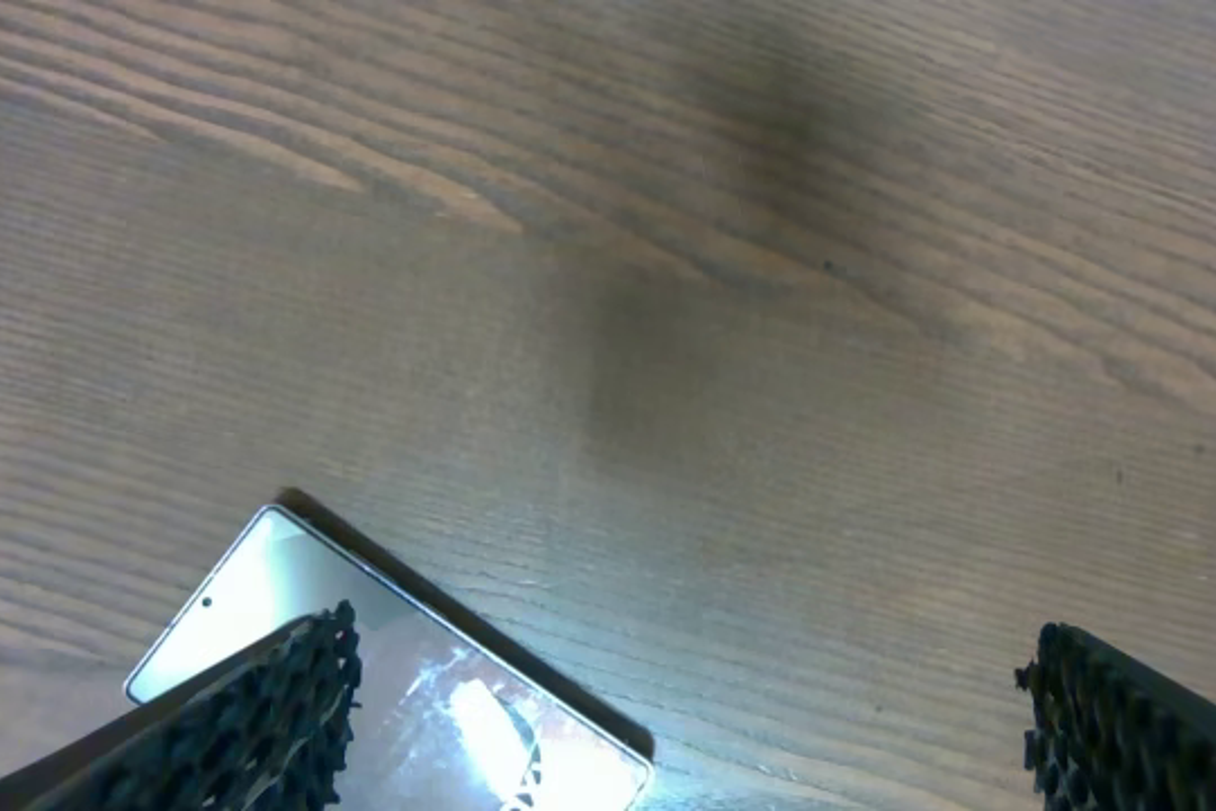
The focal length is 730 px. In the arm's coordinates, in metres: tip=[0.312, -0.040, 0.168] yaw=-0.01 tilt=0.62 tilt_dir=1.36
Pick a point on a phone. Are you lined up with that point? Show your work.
Phone: at (474, 742)
Where the gripper would land if lowered vertically: (638, 568)
Gap right in the image: about -0.054 m
Gap up in the image: about -0.059 m
Image right, in the arm's axes = (cos(yaw), sin(yaw)) = (cos(-0.01), sin(-0.01)) = (1.000, -0.010)
Image up, in the arm's axes = (-sin(yaw), cos(yaw)) = (0.010, 1.000)
Move = gap right * image right + gap up * image up = -0.054 * (1.000, -0.010) + (-0.059) * (0.010, 1.000) = (-0.055, -0.058) m
Goal = tip + move = (0.312, -0.040) + (-0.055, -0.058) = (0.257, -0.098) m
Distance to move = sqrt((-0.055)^2 + (-0.058)^2) = 0.080 m
Lined up (within 0.02 m)? 0.080 >= 0.02, so no
